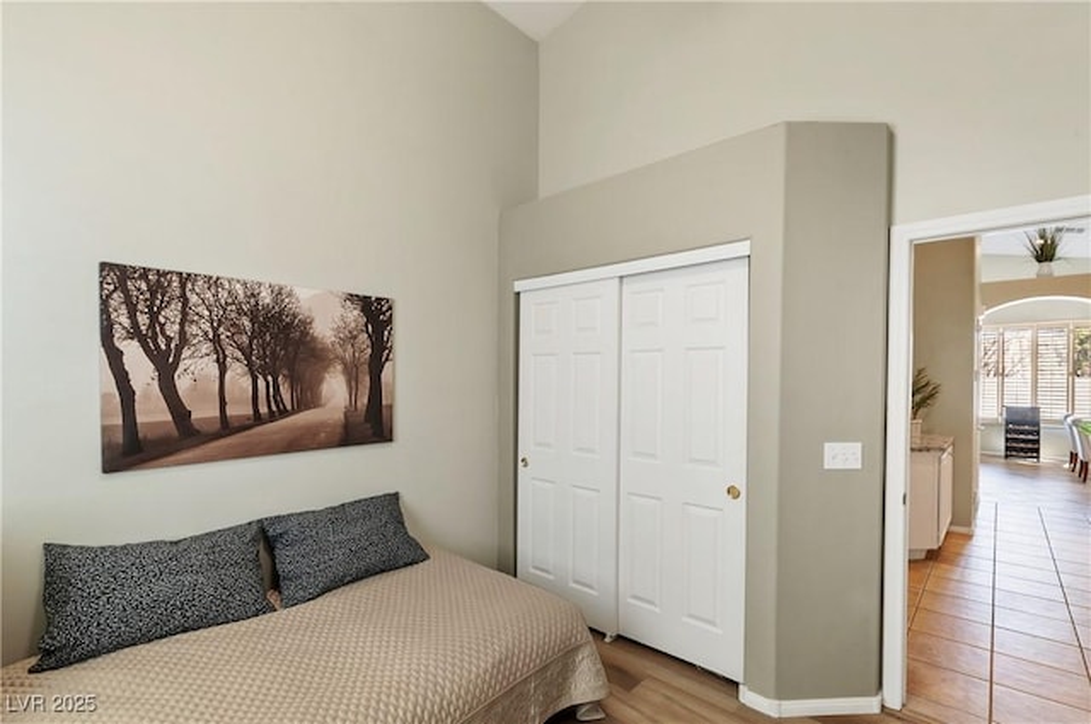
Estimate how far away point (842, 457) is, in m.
2.22
